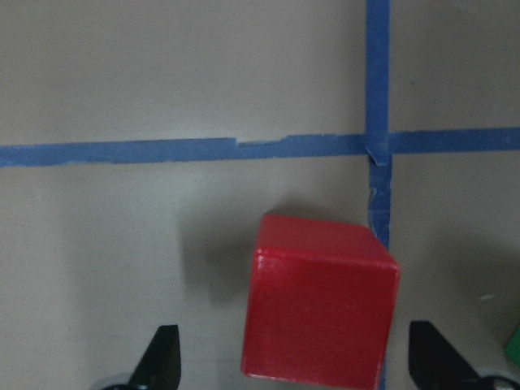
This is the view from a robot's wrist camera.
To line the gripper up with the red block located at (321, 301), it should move 0.7 cm to the right and 2.7 cm up.
